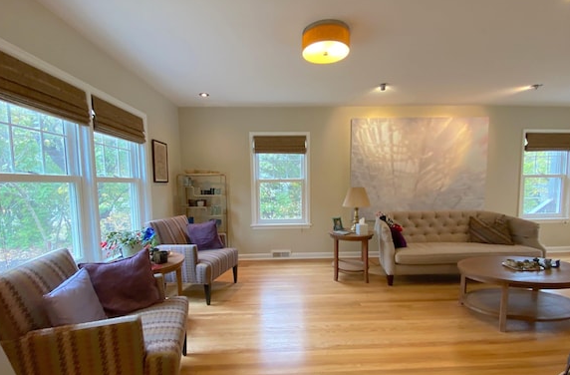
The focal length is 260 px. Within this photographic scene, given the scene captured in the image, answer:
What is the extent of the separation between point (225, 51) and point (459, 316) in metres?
3.30

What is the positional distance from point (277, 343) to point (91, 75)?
2720 mm

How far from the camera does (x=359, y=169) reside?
422 cm

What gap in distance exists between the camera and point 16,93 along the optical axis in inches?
62.3

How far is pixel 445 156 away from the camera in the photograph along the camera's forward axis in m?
4.18

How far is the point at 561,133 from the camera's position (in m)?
4.30

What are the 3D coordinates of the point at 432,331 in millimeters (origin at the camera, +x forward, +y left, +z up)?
(2221, -1268, -1235)

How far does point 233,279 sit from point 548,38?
13.1ft

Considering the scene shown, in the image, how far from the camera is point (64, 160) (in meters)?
2.09

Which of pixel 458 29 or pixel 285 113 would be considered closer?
pixel 458 29

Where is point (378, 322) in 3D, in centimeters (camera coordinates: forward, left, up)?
(237, -85, -123)

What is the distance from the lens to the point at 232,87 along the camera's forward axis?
3386 mm

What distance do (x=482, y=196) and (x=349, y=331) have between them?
11.5ft

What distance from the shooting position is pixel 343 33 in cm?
195

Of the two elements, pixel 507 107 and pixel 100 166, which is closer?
pixel 100 166

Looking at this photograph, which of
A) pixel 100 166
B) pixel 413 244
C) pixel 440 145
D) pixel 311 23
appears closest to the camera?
pixel 311 23

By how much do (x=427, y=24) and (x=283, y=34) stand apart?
3.64ft

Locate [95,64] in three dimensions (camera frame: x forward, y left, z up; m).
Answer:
(2.34, 1.65, 1.07)

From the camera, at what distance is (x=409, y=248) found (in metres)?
3.25

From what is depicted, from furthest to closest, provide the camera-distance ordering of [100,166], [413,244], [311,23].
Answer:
[413,244] → [100,166] → [311,23]

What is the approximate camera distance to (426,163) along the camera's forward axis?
4.19 metres

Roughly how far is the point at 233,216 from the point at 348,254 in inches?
78.4

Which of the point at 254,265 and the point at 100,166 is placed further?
the point at 254,265
